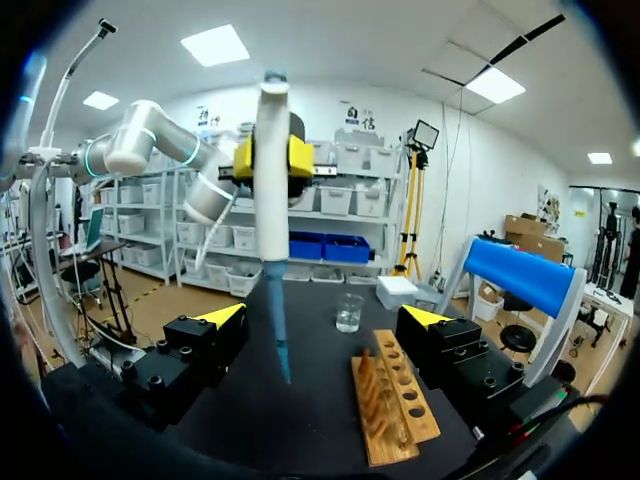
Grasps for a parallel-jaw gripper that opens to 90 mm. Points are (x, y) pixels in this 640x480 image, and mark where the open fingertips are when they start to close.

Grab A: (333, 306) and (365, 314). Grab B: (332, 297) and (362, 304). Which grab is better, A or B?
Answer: A

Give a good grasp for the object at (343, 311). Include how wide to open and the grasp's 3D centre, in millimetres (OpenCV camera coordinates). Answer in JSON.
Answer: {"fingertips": [[332, 307], [365, 311]], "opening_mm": 84, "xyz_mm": [62, 190, 501]}

